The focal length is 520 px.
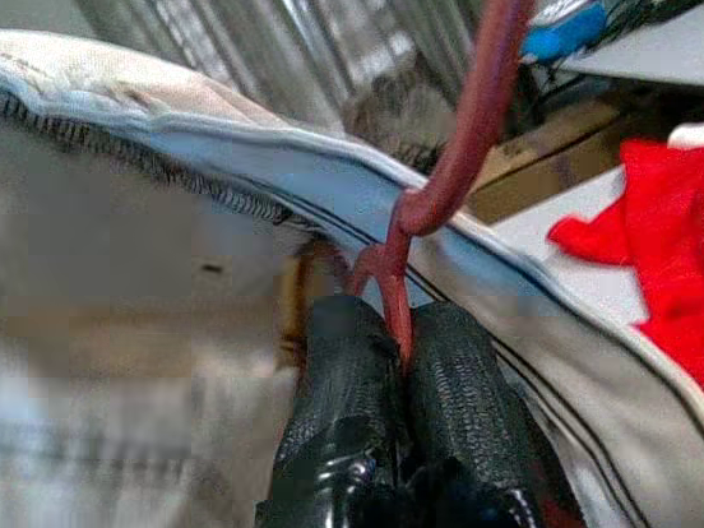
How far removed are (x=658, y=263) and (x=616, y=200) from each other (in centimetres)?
14.8

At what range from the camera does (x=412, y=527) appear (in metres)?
0.06

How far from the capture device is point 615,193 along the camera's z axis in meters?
0.56

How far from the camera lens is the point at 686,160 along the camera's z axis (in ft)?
1.60

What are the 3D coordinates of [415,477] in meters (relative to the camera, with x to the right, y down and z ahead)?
(0.007, 0.025, 0.061)

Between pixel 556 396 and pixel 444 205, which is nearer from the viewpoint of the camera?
pixel 444 205

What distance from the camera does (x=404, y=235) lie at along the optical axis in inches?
3.24

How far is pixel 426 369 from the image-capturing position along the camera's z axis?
7.0 centimetres

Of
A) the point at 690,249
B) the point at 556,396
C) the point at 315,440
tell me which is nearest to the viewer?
the point at 315,440

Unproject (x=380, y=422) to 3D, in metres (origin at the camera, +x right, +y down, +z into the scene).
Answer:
(0.003, 0.019, 0.061)

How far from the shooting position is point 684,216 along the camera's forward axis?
41.9cm

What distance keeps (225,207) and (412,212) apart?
0.272 ft

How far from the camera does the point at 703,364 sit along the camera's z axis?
27.6 cm

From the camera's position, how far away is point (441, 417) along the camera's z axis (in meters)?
0.06

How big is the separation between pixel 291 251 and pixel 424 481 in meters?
0.10

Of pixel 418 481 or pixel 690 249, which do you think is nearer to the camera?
pixel 418 481

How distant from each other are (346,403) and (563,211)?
57.9 cm

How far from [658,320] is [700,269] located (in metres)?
0.05

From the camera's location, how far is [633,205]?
18.87 inches

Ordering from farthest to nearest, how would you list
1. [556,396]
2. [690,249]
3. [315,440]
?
[690,249]
[556,396]
[315,440]

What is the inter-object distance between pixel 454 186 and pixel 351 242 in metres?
0.06

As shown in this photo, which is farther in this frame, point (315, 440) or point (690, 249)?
point (690, 249)

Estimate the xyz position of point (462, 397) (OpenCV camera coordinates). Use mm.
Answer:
(14, 16, 64)
